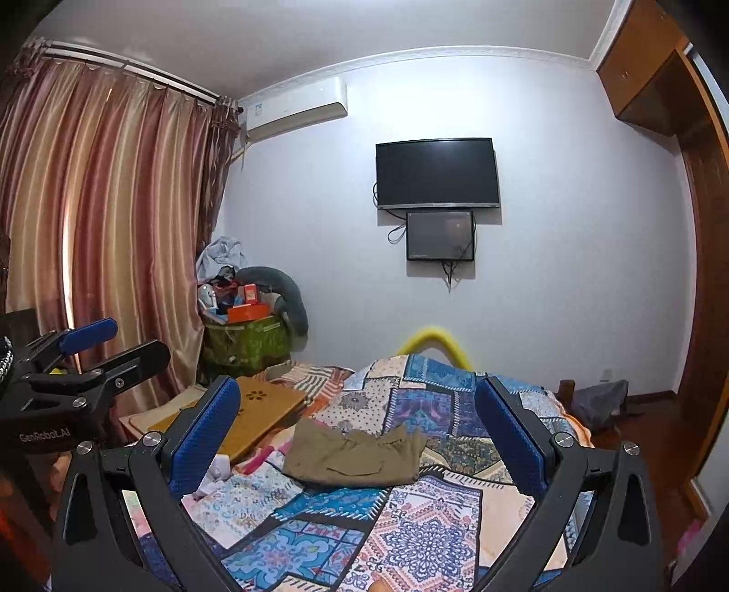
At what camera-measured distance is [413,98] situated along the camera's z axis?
148.0cm

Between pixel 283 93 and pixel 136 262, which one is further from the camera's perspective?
pixel 283 93

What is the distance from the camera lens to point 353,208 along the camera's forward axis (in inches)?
68.36

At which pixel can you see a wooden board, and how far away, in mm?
[260,415], 815 mm

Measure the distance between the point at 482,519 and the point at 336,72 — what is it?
251.3 cm

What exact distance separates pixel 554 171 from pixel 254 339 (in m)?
2.10

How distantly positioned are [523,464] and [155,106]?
2365mm

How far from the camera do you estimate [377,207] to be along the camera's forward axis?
5.367 feet

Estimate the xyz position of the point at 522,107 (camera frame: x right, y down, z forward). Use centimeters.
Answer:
(106.7, -124.9, 123.8)

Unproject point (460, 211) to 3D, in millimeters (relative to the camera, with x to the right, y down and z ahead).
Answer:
(593, -514, 1455)

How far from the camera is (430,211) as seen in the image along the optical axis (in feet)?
4.95

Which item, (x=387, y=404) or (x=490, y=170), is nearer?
(x=387, y=404)

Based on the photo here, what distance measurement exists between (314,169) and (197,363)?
1.52 meters

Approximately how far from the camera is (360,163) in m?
1.68

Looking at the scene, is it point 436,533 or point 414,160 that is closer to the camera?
point 436,533

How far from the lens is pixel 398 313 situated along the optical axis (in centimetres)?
172.2

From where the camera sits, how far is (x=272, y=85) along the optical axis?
1799 mm

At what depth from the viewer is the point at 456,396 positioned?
81.4cm
